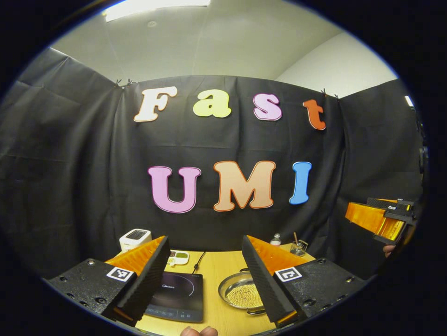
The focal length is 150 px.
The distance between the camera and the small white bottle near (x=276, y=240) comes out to 0.678 m.
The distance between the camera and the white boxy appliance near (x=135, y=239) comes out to 0.574 m.
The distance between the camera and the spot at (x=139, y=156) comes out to 0.790 m.
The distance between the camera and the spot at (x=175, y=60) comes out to 1.194 m.
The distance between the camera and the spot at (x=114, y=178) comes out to 0.767 m.
